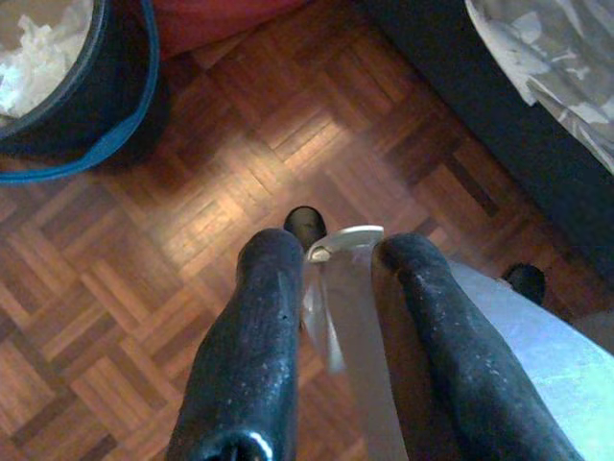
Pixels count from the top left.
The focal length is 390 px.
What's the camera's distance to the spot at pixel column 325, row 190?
62.6 cm
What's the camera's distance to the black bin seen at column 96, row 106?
39.1 cm
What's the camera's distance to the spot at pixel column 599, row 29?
33.7 cm
